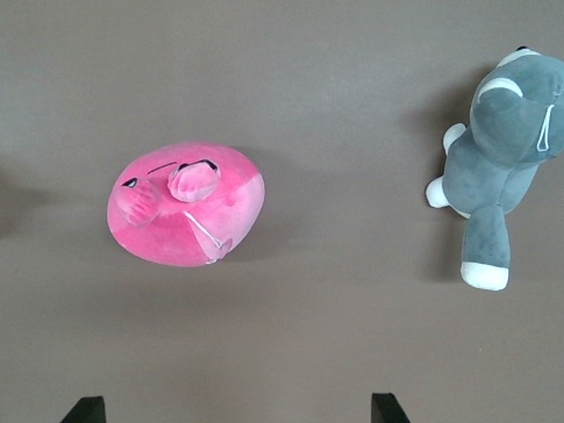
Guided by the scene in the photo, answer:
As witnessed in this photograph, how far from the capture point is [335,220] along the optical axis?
2.051ft

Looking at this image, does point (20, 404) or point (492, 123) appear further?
point (20, 404)

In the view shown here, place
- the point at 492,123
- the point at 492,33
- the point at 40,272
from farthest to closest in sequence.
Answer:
the point at 40,272
the point at 492,33
the point at 492,123

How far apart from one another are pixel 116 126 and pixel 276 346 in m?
0.383

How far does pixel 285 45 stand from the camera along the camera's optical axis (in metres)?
0.593

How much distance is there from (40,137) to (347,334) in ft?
1.677

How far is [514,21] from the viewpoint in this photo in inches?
23.13

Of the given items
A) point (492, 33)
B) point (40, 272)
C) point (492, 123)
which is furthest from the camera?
point (40, 272)

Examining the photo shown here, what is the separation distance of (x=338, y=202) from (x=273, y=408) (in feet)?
1.072

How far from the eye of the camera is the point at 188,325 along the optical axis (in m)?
0.648

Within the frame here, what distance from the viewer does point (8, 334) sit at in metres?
0.651

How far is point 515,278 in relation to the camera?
635 millimetres

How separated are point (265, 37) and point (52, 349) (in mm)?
543

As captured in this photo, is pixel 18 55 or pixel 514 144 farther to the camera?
pixel 18 55

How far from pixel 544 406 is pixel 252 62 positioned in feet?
2.143

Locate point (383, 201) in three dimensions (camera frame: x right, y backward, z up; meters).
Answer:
(0.138, -0.621, 0.013)

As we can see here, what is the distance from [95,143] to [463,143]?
0.475 metres

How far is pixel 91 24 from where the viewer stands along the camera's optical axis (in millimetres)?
590

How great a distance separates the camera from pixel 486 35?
0.590 metres

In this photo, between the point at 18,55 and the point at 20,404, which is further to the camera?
the point at 20,404

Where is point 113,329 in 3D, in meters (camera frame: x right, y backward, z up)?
(-0.250, -0.649, -0.175)

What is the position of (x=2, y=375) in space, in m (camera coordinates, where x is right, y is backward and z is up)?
(-0.429, -0.661, -0.253)

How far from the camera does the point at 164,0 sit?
0.586m
